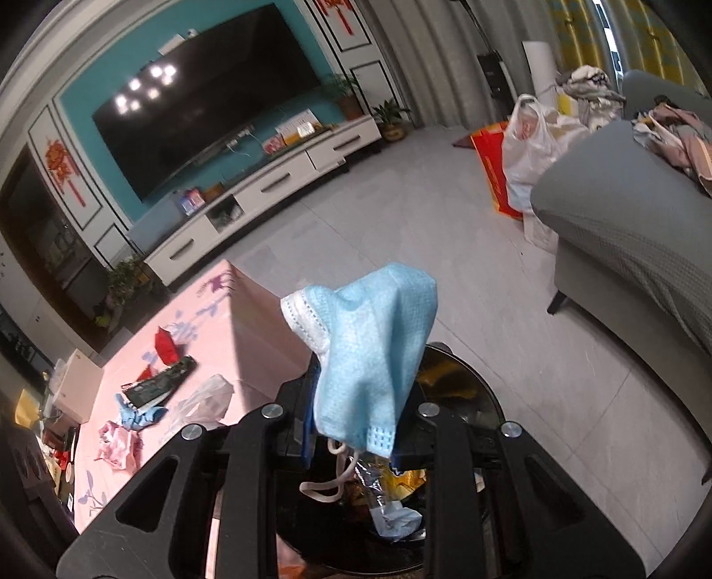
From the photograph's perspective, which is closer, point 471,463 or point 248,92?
point 471,463

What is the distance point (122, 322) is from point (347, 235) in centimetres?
180.3

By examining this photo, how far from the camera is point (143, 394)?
1.019 feet

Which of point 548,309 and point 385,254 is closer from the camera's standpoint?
point 548,309

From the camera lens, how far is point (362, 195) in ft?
5.07

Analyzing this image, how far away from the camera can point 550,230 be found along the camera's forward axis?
662 millimetres

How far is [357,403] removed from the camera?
0.253 feet

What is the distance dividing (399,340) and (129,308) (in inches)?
86.73

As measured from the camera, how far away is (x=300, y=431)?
0.07 metres

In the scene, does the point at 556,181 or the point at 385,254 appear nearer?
the point at 556,181

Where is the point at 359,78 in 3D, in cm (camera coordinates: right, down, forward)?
(5.8, -179.1, 182.4)

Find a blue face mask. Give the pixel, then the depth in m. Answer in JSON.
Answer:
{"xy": [374, 348], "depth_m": 0.077}

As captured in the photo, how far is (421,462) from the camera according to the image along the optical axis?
2.73 inches

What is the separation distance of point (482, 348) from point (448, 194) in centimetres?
83.3

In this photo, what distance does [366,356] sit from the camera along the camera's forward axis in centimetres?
7.7

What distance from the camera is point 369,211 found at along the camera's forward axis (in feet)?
4.52

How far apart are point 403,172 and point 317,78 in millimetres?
1118

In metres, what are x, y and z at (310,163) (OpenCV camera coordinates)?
(-0.301, -0.901, 1.802)
